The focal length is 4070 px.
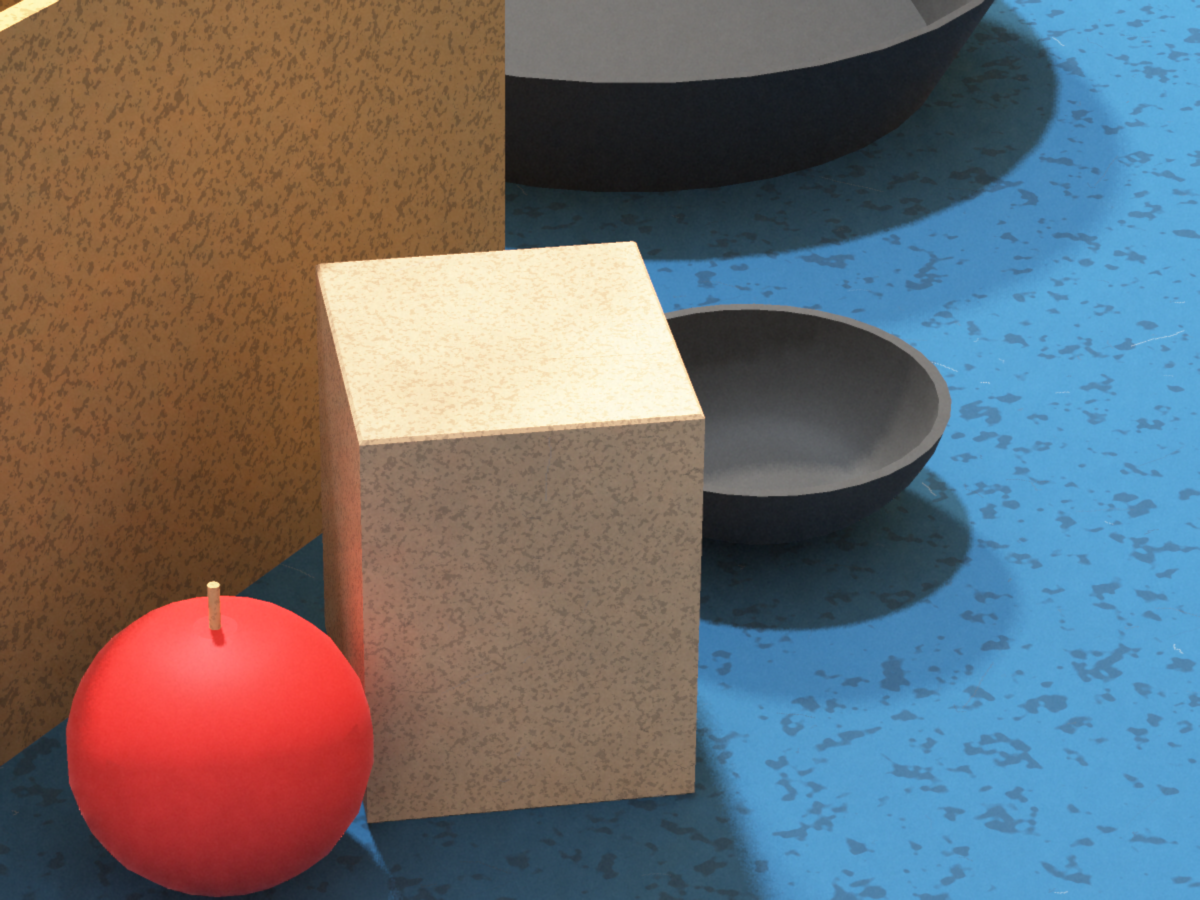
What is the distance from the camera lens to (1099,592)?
958mm

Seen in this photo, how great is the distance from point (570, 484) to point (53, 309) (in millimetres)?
117

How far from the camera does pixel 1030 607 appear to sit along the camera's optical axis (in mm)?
952

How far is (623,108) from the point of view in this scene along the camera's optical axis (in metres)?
1.10

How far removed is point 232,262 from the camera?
2.989 ft

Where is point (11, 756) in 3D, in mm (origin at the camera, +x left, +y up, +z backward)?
(129, -67, -894)

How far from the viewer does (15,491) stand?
34.13 inches

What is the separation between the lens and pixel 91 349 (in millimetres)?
875

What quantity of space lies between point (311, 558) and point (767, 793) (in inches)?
5.56

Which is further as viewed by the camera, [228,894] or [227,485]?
[227,485]

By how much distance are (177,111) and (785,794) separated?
19.8cm

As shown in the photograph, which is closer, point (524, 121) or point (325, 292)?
point (325, 292)

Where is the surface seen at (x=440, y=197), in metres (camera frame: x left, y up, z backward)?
(0.038, 0.061, -0.978)

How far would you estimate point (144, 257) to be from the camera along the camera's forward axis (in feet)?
2.89

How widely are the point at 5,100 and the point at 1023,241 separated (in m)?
0.37

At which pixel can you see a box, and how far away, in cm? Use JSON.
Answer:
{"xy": [511, 527], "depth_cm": 84.2}

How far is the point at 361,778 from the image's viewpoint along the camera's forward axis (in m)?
0.84

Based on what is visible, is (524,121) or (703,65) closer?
(524,121)
